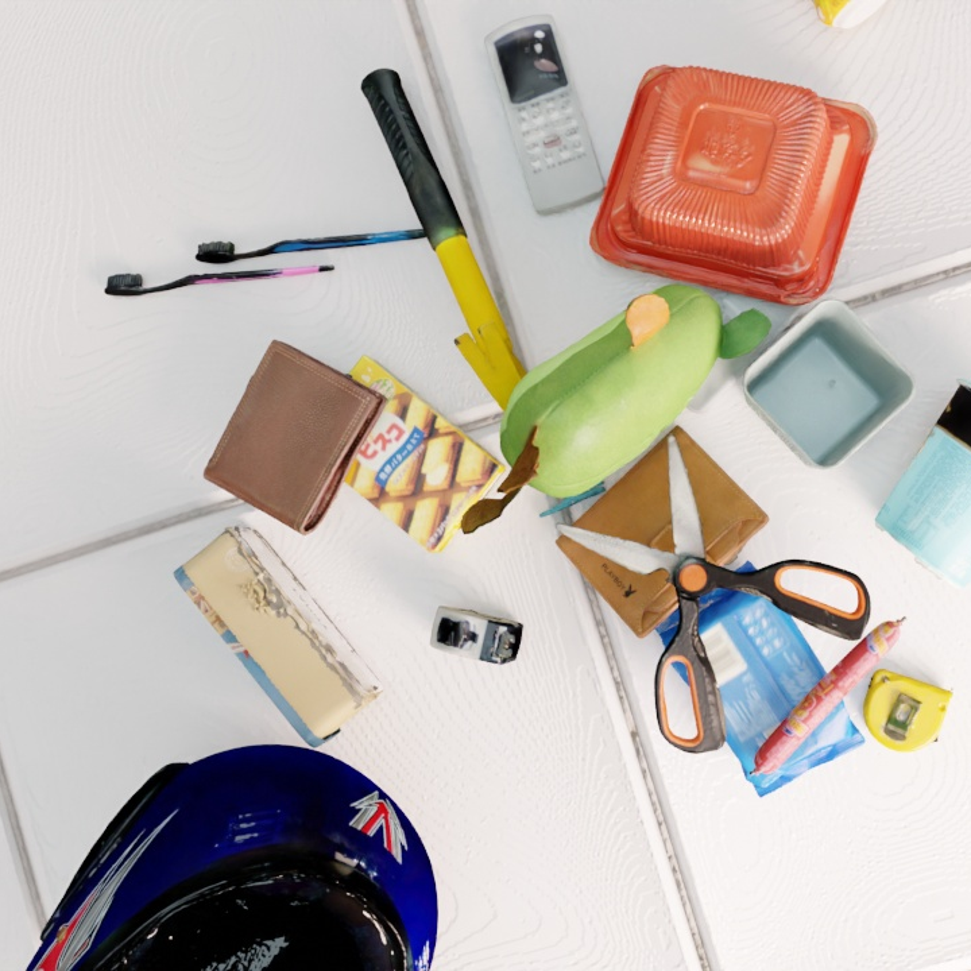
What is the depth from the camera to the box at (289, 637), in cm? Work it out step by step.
Opposite edges: (208, 543), (350, 720)
True span parallel to the image plane: about 17.0 cm
Apparent span = sqrt((350 - 208)^2 + (720 - 543)^2) = 227 px
Focal length: about 1240 px
Depth = focal length * true span / apparent span = 1240 * 17.0 / 227 = 92.9 cm
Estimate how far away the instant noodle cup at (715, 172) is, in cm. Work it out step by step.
Opposite edges: (618, 146), (852, 218)
True span parallel to the image plane: about 17.7 cm
Apparent span = sqrt((852 - 618)^2 + (218 - 146)^2) = 245 px
Depth = focal length * true span / apparent span = 1240 * 17.7 / 245 = 89.6 cm
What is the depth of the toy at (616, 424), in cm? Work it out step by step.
Opposite edges: (461, 529), (759, 310)
True span parallel to the image plane: about 25.3 cm
Apparent span = sqrt((759 - 461)^2 + (529 - 310)^2) = 370 px
Depth = focal length * true span / apparent span = 1240 * 25.3 / 370 = 84.8 cm
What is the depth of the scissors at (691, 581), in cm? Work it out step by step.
Opposite edges: (560, 527), (724, 739)
True span parallel to the image plane: about 18.7 cm
Apparent span = sqrt((724 - 560)^2 + (739 - 527)^2) = 268 px
Depth = focal length * true span / apparent span = 1240 * 18.7 / 268 = 86.5 cm
